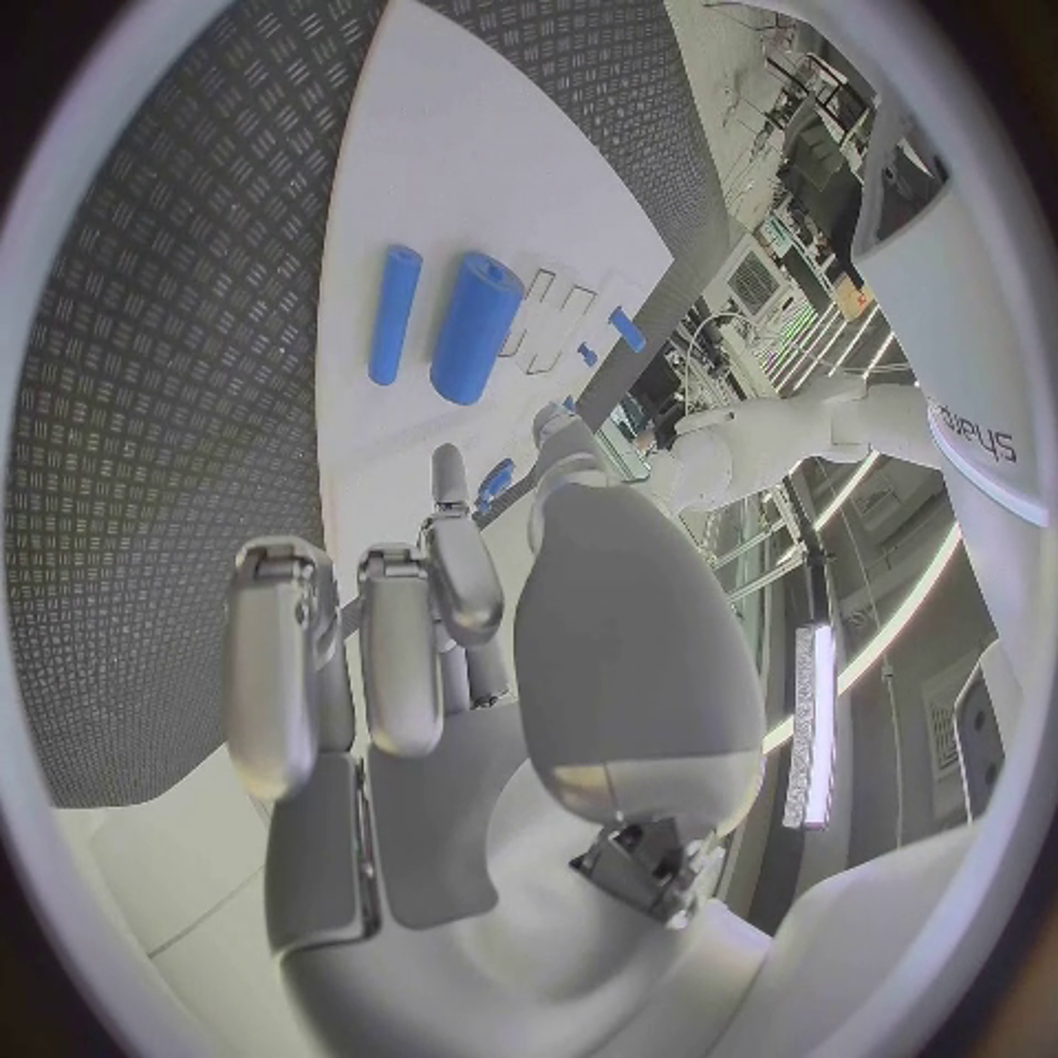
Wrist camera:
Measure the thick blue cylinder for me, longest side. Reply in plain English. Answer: around 6.2 centimeters
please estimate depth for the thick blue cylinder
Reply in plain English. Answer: It's 12.6 centimeters away.
